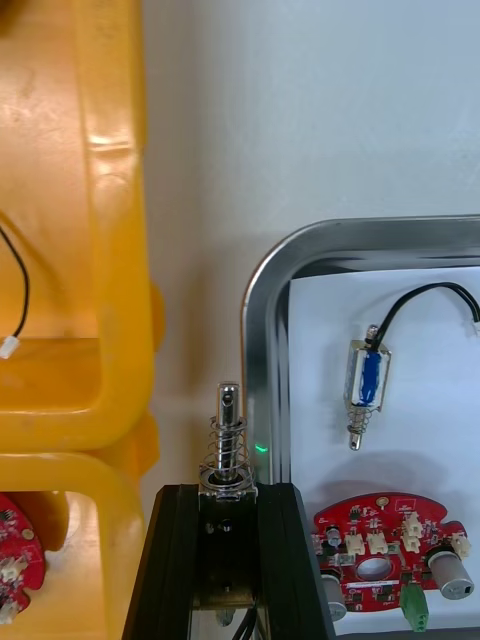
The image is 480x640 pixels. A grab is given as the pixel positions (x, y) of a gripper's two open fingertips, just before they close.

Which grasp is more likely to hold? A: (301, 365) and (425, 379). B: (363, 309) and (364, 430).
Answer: A

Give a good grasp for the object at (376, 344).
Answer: [[321, 375], [403, 385]]

